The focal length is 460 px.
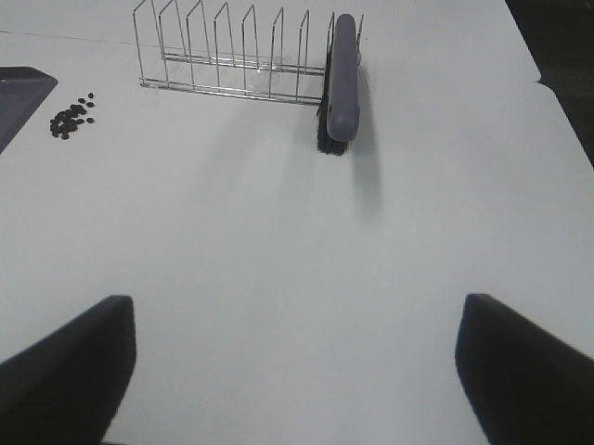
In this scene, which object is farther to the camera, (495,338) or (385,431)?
(385,431)

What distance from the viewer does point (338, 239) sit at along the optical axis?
18.59 inches

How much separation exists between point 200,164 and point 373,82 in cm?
30.6

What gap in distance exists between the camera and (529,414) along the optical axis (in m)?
0.091

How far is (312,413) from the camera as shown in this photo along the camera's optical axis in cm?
35.2

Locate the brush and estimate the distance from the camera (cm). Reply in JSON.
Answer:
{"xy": [341, 83], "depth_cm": 43.7}

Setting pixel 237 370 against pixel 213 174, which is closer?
pixel 237 370

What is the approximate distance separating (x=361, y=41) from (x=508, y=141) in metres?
0.314

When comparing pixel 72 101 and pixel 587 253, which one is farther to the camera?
pixel 72 101

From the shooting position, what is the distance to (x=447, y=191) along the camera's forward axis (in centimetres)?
53.2

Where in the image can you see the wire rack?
(233,56)

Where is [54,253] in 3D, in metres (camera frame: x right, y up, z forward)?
(-0.229, -0.044, 0.441)

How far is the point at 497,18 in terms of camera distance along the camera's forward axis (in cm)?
87.3

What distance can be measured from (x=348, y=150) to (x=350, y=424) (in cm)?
32.6

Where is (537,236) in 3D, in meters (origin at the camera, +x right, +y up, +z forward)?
(0.251, -0.032, 0.489)

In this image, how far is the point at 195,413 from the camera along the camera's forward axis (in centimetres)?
34.7

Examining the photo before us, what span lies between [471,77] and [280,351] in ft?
1.771

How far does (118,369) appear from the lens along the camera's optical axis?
0.108 meters

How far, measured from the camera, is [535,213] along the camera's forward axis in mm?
513
